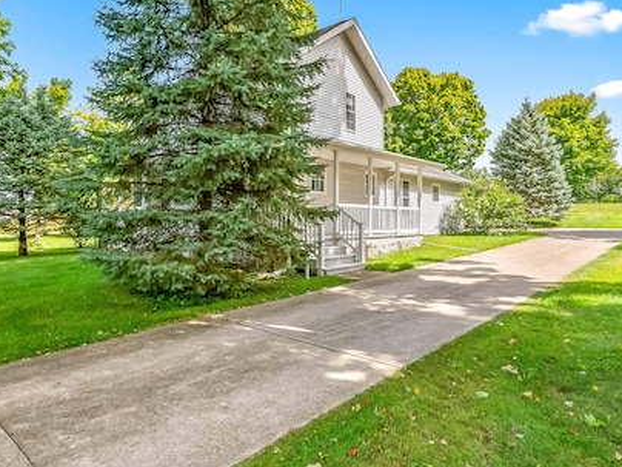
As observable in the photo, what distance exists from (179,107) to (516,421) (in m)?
6.28

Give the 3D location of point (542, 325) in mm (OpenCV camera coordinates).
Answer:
(3196, 1280, 5821)

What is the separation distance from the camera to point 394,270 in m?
10.8

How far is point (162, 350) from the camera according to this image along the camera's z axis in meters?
4.94

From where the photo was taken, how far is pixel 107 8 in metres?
6.93

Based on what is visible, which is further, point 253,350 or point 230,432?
point 253,350

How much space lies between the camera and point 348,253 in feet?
38.2

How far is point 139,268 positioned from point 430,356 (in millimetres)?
4602

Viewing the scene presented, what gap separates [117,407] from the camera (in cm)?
346

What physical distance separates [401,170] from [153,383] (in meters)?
15.8

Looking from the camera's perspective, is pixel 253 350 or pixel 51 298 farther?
pixel 51 298

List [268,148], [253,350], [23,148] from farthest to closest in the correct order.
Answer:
[23,148] → [268,148] → [253,350]

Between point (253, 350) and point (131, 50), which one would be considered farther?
point (131, 50)

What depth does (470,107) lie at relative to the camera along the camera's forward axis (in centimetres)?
3421

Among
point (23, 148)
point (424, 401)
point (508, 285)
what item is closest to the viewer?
point (424, 401)

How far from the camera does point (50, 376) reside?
162 inches

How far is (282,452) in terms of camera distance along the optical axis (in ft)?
9.32

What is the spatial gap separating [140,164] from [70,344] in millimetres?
3296

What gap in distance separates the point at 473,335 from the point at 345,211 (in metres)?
6.89

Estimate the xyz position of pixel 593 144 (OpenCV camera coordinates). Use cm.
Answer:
(2817, -898, 4218)

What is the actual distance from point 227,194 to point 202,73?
2133 mm

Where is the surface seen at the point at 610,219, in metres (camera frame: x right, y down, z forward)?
(24.17, -1.15, 34.25)

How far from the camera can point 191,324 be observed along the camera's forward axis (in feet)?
19.9
